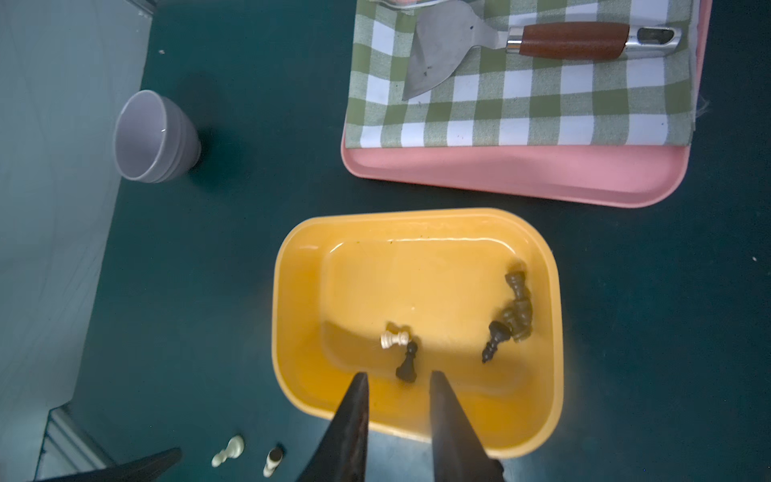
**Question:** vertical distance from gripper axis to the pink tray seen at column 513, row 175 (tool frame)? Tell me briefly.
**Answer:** Approximately 2.2 centimetres up.

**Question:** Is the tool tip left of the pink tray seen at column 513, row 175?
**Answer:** yes

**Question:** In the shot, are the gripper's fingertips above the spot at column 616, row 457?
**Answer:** Yes.

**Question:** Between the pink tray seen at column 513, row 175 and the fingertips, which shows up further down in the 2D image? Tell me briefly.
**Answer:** The fingertips are further down in the 2D image.

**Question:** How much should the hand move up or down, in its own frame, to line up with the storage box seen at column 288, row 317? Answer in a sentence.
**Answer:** It's 10.3 centimetres down in the gripper's frame.

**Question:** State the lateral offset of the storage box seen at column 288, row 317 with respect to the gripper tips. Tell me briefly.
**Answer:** 10.5 centimetres to the left, approximately.

